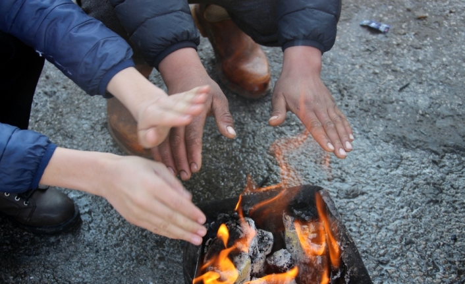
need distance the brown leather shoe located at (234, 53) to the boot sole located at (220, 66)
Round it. 4 centimeters
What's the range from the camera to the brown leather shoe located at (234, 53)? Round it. 96 centimeters
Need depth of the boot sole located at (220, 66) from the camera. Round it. 99 centimeters
